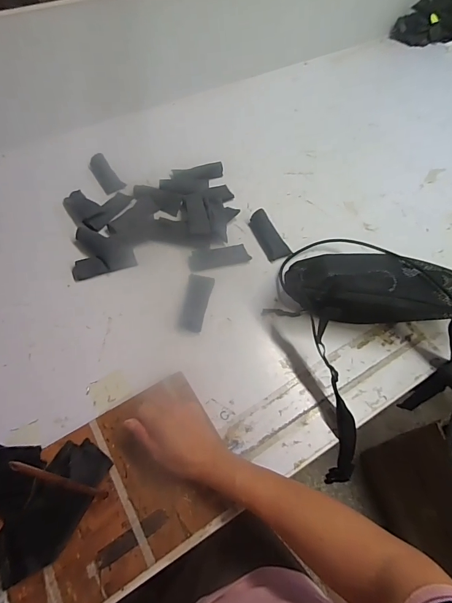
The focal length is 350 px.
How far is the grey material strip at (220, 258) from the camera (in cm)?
63.7
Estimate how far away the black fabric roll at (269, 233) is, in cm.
65.7
